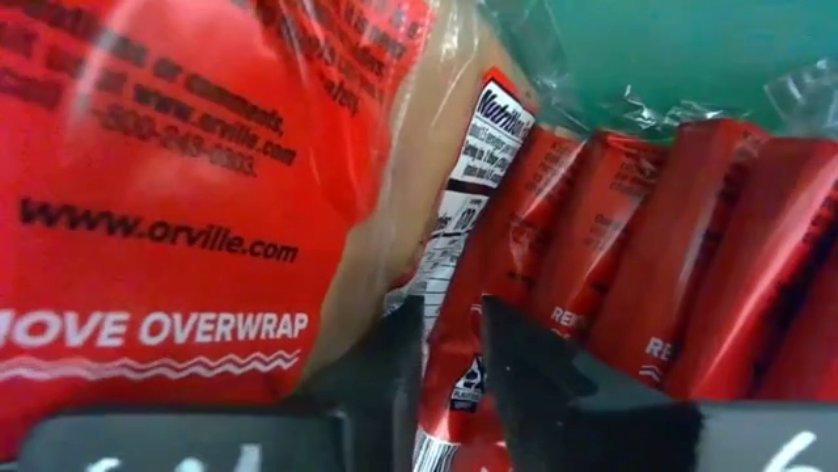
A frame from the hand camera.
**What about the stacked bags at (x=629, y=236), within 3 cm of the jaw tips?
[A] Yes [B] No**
[B] No

